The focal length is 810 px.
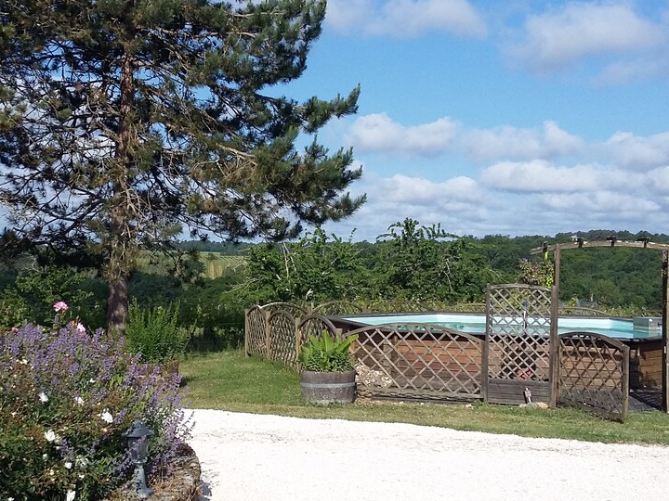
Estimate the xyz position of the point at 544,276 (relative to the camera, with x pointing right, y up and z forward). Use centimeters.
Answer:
(423, -51, 1698)

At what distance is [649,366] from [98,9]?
31.6 ft

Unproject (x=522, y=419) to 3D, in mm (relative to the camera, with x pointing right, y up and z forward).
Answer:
(2048, -1860, 9218)

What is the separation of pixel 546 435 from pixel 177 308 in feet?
19.4

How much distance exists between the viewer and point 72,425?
168 inches

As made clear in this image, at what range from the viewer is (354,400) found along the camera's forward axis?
9980 mm

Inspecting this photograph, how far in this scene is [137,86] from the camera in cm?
1350

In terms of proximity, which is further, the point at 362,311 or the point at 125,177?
the point at 362,311

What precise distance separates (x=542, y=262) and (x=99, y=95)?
9.79 meters

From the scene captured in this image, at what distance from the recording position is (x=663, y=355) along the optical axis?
390 inches

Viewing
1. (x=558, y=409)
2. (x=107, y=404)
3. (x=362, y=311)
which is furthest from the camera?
(x=362, y=311)

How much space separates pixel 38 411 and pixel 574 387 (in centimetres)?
770

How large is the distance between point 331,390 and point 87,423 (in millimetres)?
5542

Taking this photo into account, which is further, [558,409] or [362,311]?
[362,311]

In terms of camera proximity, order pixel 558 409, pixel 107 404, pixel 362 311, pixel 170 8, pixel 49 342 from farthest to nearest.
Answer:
pixel 362 311
pixel 170 8
pixel 558 409
pixel 49 342
pixel 107 404

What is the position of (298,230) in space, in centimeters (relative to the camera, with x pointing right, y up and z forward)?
(-62, 34, 1392)

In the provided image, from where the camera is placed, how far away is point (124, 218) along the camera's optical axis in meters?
12.9

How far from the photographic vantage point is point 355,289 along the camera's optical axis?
1668 centimetres

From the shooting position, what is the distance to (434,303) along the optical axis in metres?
16.4

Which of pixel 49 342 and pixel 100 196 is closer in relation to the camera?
pixel 49 342

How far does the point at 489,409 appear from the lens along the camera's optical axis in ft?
32.4

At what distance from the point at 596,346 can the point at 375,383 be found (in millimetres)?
2783

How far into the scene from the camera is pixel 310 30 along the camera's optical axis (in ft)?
43.7
